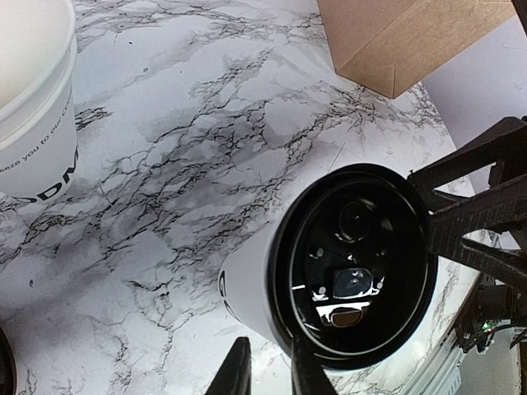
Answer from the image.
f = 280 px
fingertip distance (the white cup at pixel (x=39, y=154))	5.1in
